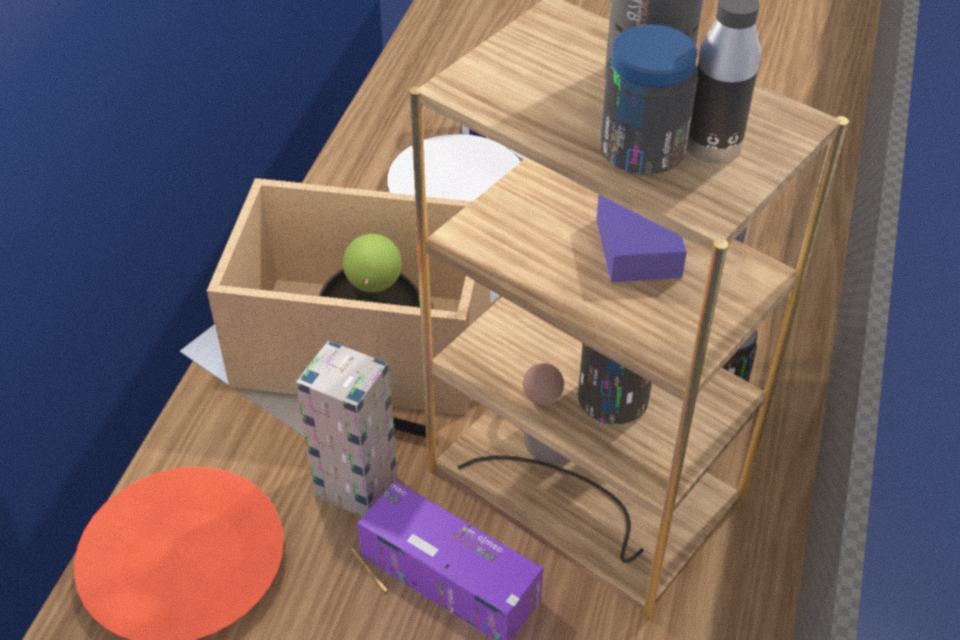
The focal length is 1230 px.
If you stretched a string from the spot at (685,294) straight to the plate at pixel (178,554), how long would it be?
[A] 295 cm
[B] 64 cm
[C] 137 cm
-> [B] 64 cm
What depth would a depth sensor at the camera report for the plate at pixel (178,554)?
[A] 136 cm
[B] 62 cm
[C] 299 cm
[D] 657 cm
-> [A] 136 cm
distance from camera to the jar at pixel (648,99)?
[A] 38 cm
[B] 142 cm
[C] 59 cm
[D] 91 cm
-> [D] 91 cm
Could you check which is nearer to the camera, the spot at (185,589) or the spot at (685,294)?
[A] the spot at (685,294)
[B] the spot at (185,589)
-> [A] the spot at (685,294)
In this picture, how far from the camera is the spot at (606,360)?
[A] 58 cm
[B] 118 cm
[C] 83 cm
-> [B] 118 cm
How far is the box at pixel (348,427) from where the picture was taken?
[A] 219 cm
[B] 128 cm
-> [B] 128 cm
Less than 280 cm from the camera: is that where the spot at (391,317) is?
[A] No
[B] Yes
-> [B] Yes
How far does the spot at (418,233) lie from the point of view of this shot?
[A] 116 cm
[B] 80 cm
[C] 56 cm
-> [A] 116 cm
